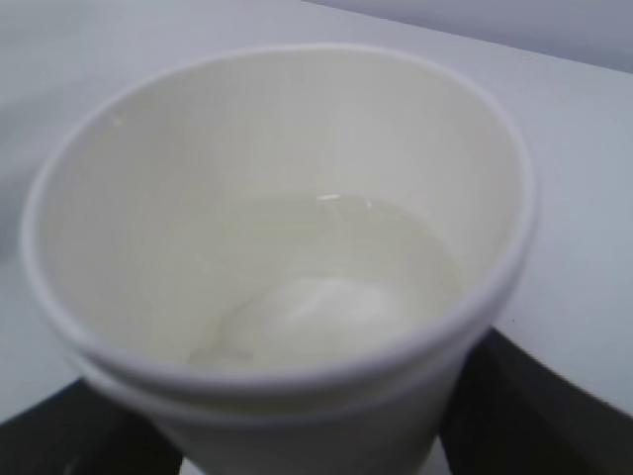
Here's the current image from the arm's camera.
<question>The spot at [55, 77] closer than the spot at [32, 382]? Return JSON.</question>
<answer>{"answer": false}</answer>
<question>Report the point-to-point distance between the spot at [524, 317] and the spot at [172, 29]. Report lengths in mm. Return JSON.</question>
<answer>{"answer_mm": 370}</answer>
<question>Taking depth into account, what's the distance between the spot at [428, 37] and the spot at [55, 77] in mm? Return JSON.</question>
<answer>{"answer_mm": 273}</answer>
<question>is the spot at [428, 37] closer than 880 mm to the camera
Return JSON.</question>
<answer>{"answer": true}</answer>
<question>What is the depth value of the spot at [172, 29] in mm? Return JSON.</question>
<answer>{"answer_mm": 415}</answer>
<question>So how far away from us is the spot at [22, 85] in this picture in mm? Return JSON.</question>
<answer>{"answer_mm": 340}</answer>
